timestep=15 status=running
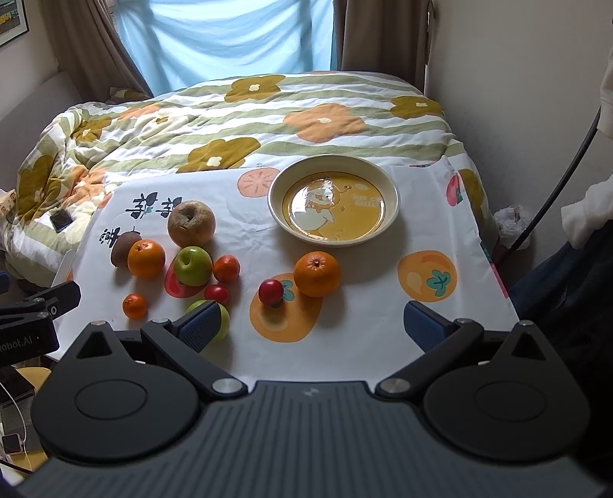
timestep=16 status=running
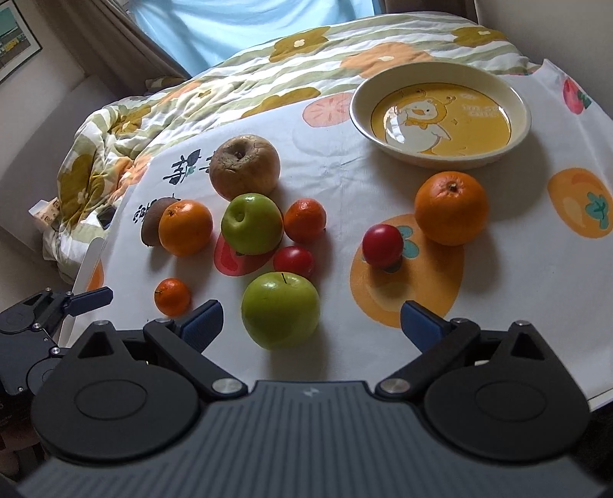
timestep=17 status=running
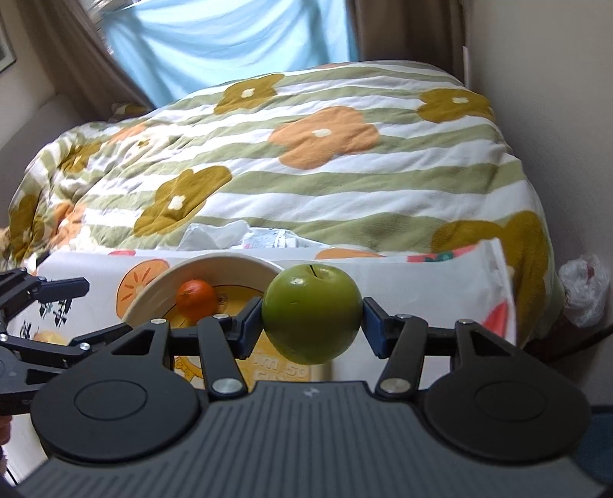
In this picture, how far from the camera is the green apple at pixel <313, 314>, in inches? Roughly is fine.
5 inches
